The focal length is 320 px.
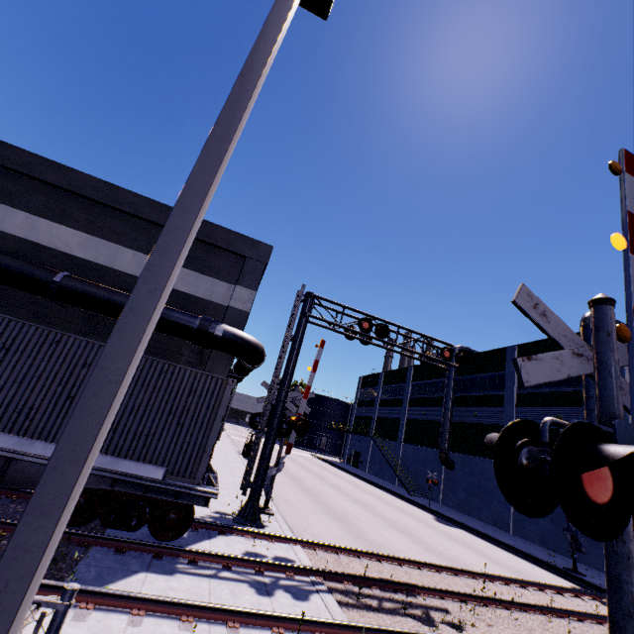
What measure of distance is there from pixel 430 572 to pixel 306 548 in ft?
15.5

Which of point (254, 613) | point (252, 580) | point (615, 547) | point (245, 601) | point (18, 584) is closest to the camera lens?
point (18, 584)

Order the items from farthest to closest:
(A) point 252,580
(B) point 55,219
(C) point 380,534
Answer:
(C) point 380,534 > (B) point 55,219 > (A) point 252,580

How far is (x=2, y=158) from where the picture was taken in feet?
40.7

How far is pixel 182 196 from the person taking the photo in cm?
236

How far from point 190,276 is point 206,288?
83 centimetres

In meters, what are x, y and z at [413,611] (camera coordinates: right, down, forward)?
(2.42, 7.39, 7.95)

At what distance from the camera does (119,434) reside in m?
7.52

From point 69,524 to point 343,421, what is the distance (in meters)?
71.3

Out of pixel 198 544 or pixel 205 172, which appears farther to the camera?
pixel 198 544

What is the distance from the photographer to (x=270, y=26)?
310 centimetres

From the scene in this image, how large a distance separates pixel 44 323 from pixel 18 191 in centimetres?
554

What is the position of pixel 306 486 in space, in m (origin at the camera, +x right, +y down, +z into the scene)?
(-0.74, 12.13, 22.64)

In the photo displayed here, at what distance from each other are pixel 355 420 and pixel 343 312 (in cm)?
4525

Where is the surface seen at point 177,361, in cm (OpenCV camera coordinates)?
(-556, 176, 1267)

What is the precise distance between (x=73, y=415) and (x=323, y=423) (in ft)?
245

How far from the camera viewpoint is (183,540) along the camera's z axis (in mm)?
8195

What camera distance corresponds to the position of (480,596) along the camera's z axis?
9.46 meters

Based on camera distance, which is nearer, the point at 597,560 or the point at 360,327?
the point at 360,327

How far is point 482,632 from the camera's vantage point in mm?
7793

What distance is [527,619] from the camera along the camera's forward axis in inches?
366

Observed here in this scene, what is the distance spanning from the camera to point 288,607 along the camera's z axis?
638 cm

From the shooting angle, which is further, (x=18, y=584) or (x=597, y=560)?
(x=597, y=560)
